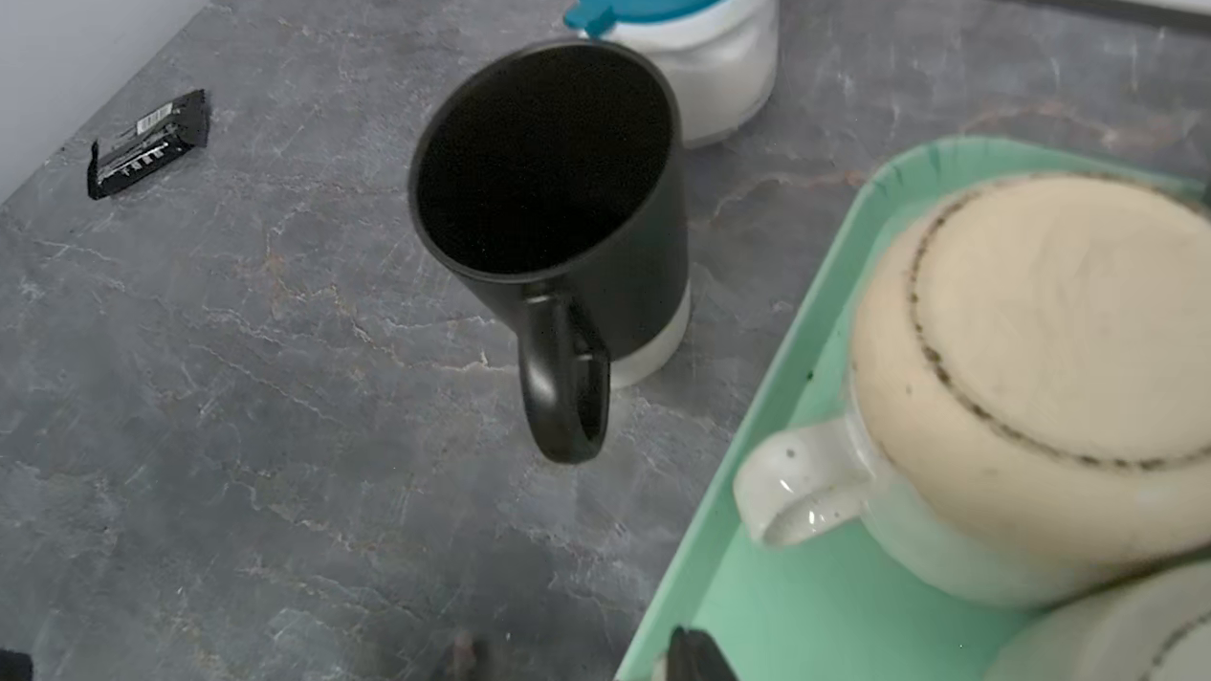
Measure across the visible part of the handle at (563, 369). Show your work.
Physical span ≈ 4.6 cm
Endpoints: (563, 291), (563, 462)
Span in the image = 462 - 291 = 171 px
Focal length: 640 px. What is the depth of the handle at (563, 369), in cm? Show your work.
Distance from the camera = focal length · physical span / span in the image = 640 · 4.6 / 171 = 17.2 cm
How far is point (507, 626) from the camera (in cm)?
23.2
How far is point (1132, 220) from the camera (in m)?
0.140
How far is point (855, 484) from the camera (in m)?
0.175
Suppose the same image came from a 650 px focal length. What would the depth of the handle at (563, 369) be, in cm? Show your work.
Distance from the camera = focal length · physical span / span in the image = 650 · 4.6 / 171 = 17.5 cm
